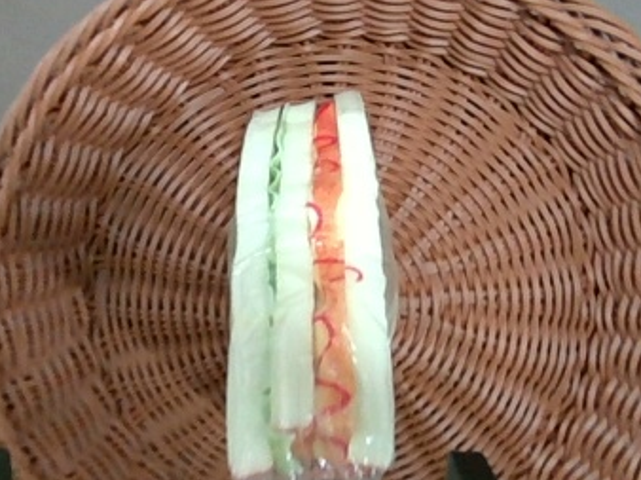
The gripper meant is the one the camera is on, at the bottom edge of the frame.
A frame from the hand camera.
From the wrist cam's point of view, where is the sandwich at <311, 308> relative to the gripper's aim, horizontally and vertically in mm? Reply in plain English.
Move 19 mm right and 16 mm up.
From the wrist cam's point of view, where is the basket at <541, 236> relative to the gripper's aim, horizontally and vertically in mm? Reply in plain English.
Move 119 mm right and 23 mm up.
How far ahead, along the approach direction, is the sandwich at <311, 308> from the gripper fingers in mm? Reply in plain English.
68 mm or so.
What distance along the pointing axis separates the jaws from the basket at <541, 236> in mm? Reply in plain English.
About 151 mm, forward only.
